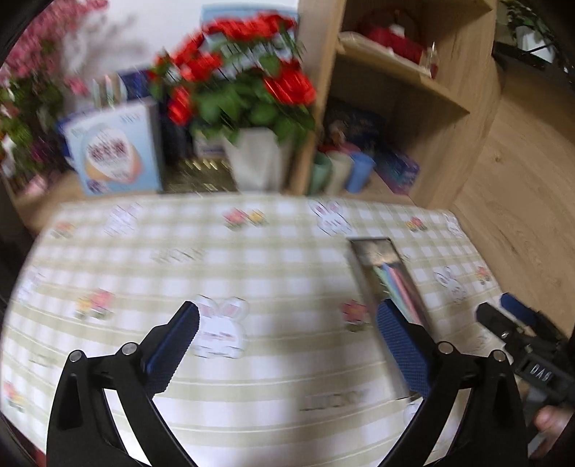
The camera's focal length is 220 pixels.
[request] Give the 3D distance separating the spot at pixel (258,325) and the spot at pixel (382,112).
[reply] They're about 81.9 centimetres apart.
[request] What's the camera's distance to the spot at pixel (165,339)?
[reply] Maybe 7.4 centimetres.
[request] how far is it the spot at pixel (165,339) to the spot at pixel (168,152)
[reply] roughly 64.2 centimetres
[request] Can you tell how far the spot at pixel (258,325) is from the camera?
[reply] 28.7 centimetres.
